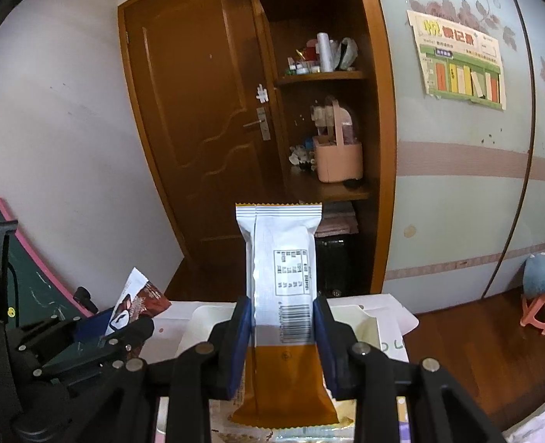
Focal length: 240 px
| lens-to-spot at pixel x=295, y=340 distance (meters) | 0.10 |
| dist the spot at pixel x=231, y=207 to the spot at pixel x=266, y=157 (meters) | 0.41 |
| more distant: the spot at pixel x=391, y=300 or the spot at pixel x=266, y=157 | spot at pixel x=266, y=157 |
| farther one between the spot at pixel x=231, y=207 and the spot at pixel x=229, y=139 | spot at pixel x=231, y=207 |
